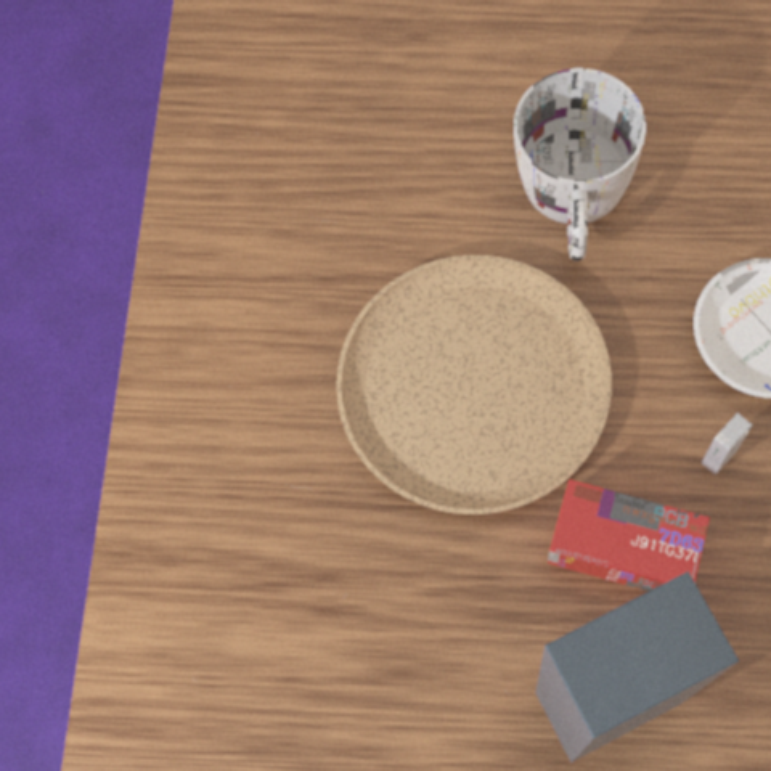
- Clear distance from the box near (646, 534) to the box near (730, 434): 3.5 centimeters
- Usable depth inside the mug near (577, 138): 5.9 centimeters
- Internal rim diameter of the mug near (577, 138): 7.5 centimeters
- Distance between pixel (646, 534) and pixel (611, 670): 18.7 centimeters
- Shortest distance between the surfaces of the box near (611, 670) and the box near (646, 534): 2.6 centimeters
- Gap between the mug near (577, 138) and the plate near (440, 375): 1.7 centimeters
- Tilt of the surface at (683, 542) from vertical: 90 degrees
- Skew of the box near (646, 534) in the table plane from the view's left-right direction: 18 degrees
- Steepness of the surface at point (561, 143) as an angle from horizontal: 0 degrees
